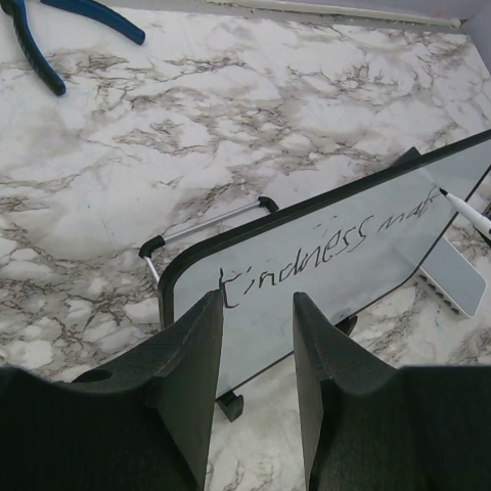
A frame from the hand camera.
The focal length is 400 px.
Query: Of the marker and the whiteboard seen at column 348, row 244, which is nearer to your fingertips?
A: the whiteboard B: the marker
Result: A
